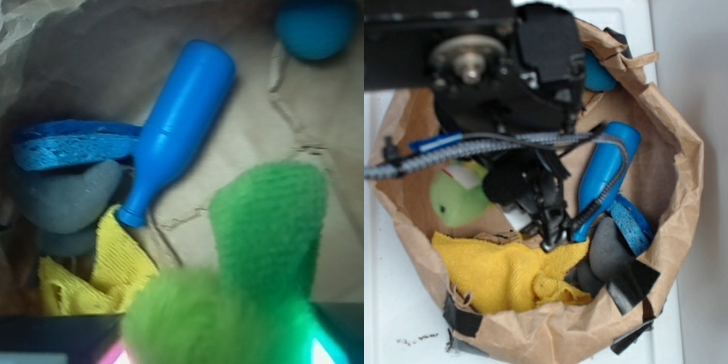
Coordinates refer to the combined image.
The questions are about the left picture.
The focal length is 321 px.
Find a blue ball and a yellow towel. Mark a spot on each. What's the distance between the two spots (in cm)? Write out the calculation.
Blue ball: pixel (314, 25), depth ≈ 15.7 cm
Yellow towel: pixel (119, 265), depth ≈ 18.6 cm
Gap in the image plane ≈ 16.4 cm
Depth gap = 18.6 - 15.7 = 2.9 cm
Straight-line distance = √(gap in the image plane² + depth gap²) = √(16.4² + 2.9²) = 16.7 cm
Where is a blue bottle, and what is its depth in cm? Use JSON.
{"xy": [177, 124], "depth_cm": 17.2}
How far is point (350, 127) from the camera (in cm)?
18.5
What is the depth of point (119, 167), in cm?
17.7
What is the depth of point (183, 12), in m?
0.172
